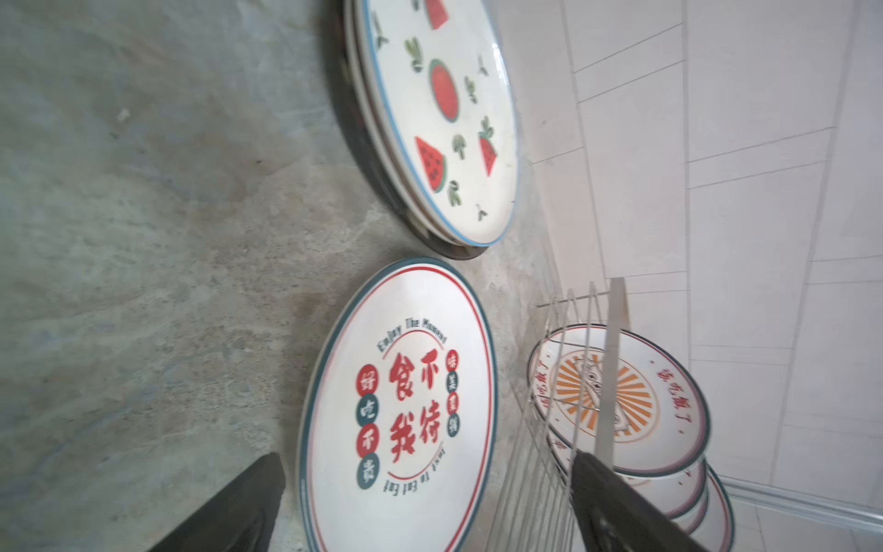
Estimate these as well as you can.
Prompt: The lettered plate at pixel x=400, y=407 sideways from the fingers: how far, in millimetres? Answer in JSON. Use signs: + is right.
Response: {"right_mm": -16}

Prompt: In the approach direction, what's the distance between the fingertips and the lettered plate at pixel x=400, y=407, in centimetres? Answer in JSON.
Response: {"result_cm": 9.1}

